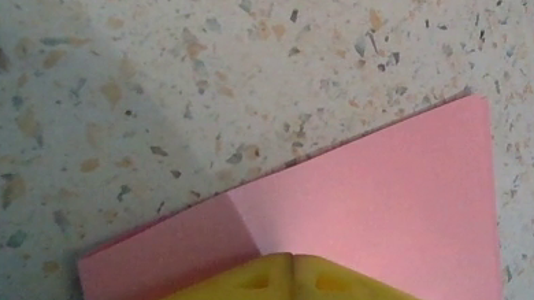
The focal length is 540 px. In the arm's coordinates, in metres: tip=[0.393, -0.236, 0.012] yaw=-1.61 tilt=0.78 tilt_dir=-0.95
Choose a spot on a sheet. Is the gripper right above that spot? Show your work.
Sheet: pixel (393, 199)
Spot straight below the gripper: (281, 280)
Offset right in the picture ≈ 0.028 m
Offset up in the picture ≈ 0.011 m
Picture right, in the arm's axes = (cos(yaw), sin(yaw)) = (cos(-1.61), sin(-1.61)) = (-0.039, -0.999)
Picture up, in the arm's axes = (-sin(yaw), cos(yaw)) = (0.999, -0.039)
Move = offset right * picture right + offset up * picture up = 0.028 * (-0.039, -0.999) + 0.011 * (0.999, -0.039) = (0.010, -0.028) m
Goal = tip + move = (0.393, -0.236) + (0.010, -0.028) = (0.403, -0.264) m
Distance to move = sqrt(0.010^2 + (-0.028)^2) = 0.030 m
Lined up (within 0.02 m)? 0.030 >= 0.02, so no
